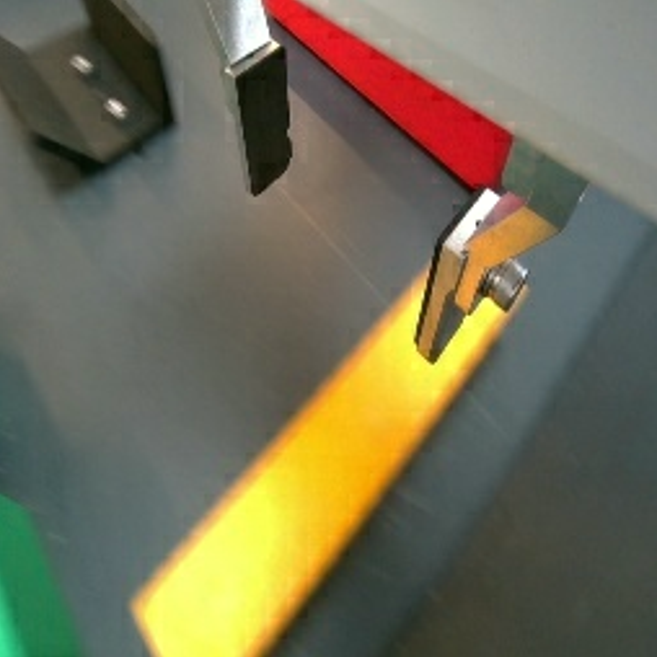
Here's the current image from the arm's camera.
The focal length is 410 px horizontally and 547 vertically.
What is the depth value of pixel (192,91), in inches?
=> 11.9
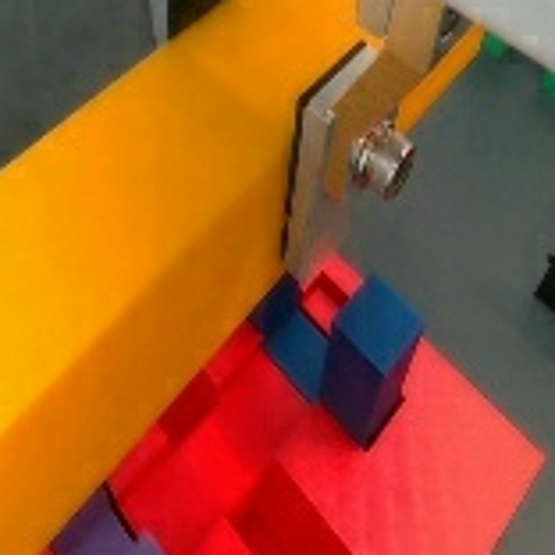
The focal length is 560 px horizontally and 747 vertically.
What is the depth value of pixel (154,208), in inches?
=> 4.5
